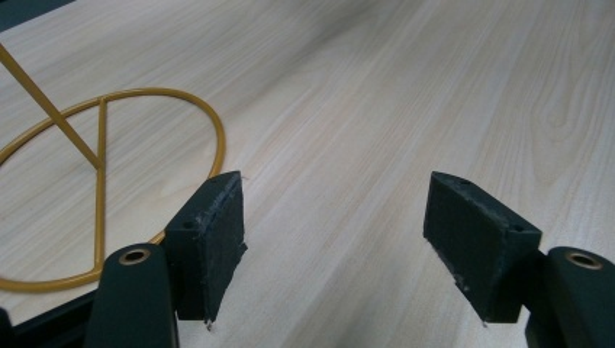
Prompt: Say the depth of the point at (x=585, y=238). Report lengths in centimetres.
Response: 14.9 centimetres.

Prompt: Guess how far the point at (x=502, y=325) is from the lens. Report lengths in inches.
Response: 4.8 inches.

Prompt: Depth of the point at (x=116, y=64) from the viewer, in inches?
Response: 11.0 inches.

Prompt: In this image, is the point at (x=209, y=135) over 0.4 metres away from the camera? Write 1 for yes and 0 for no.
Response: 0

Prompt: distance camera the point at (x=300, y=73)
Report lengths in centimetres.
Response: 25.0 centimetres.

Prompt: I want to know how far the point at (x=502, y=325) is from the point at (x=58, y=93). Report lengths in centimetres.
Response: 33.7 centimetres.

